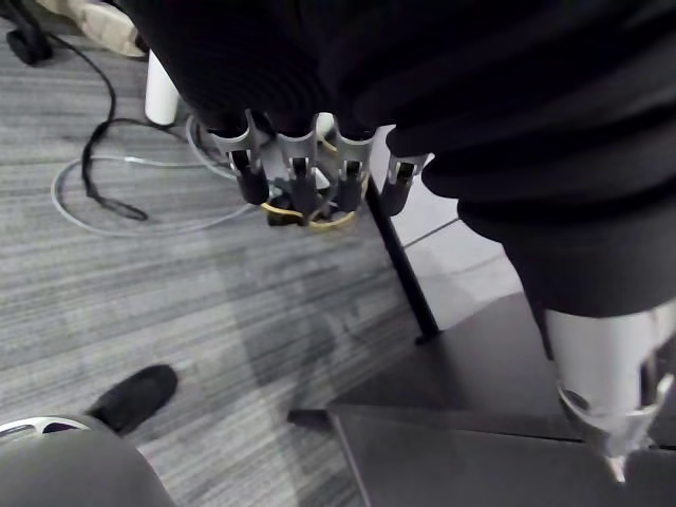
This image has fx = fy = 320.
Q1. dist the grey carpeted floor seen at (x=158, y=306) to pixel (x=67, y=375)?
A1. 16.4 cm

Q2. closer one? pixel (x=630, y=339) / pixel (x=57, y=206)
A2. pixel (x=630, y=339)

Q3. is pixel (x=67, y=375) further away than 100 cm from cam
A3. no

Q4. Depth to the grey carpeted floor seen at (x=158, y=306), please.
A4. 60.2 cm

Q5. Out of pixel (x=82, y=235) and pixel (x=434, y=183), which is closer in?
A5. pixel (x=434, y=183)

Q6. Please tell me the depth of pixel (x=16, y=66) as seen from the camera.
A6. 59.8 cm

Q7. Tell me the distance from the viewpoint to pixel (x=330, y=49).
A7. 6.0 cm

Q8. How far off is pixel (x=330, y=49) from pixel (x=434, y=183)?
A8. 3.4 cm

